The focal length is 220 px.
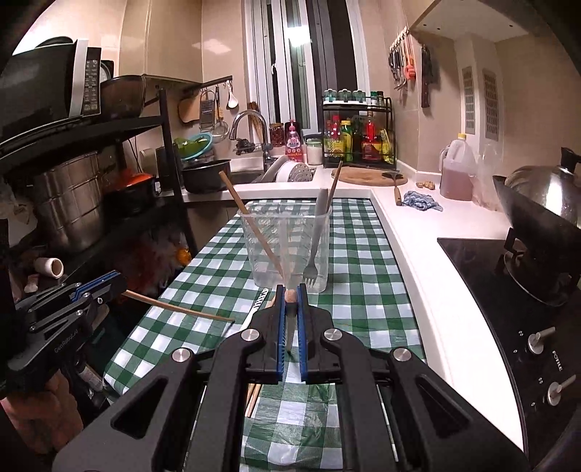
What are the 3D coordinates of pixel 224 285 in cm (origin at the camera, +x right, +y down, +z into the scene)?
(-13.1, 9.7, 42.8)

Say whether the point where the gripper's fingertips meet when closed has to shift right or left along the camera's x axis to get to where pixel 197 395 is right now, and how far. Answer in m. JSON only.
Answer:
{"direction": "left", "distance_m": 0.034}

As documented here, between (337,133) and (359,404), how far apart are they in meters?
1.22

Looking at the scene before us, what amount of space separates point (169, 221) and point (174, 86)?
93.7 cm

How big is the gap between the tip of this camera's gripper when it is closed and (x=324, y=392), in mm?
187

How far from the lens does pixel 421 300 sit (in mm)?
278

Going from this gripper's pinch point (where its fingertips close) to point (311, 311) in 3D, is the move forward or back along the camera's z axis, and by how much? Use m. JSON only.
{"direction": "back", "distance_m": 0.032}

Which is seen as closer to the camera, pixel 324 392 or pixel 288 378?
pixel 324 392

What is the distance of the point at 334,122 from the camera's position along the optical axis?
106.7 cm

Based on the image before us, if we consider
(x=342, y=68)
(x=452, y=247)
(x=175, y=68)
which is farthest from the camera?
(x=342, y=68)

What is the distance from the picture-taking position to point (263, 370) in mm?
65

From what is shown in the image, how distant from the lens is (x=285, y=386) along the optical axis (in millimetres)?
238

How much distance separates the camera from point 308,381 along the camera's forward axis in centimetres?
6.6

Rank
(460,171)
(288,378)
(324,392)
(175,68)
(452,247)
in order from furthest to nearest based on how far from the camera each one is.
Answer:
(175,68), (460,171), (452,247), (288,378), (324,392)

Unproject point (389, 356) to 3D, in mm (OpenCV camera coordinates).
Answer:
(36, 43, 66)

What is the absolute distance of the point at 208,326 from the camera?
334mm

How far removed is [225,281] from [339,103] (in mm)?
1053

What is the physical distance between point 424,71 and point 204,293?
1.05 m

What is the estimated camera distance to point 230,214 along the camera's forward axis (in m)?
0.94

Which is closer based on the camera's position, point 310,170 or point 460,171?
point 460,171

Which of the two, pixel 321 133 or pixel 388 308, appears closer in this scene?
pixel 388 308

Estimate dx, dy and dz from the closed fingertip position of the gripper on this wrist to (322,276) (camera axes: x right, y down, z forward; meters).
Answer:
(0.055, 0.032, 0.255)

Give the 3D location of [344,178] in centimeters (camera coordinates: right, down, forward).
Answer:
(21.9, -24.1, 87.1)

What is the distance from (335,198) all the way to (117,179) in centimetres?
86.6

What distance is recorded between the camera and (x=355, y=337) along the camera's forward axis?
7.6cm

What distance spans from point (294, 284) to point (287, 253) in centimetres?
6.4

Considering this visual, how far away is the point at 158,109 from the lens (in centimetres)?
103.3
